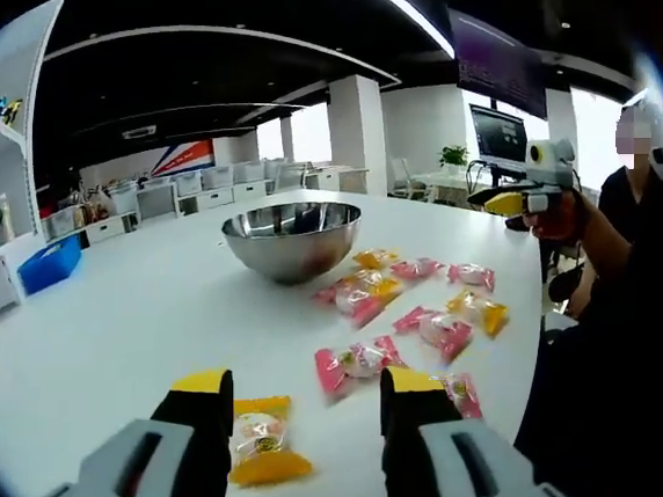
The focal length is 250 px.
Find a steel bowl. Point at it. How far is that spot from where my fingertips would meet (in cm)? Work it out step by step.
Where the fingertips would meet: at (302, 348), depth: about 12.4 cm
Steel bowl: at (291, 236), depth: about 25.7 cm
Forward = object depth - fingertip depth = 25.7 - 12.4 = 13.3 cm
Right of the fingertips: about -1.4 cm
Down from the fingertips: about -6.9 cm
Distance = sqrt(forward^2 + right^2 + down^2) = sqrt(13.3^2 + (-1.4)^2 + (-6.9)^2) = 15.0 cm
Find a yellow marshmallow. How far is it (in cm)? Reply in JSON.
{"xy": [257, 441], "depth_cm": 11.6}
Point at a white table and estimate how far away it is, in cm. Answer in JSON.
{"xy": [103, 331], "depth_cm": 23.9}
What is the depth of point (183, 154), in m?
6.264
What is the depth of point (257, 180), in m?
2.624
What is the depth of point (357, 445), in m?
0.122
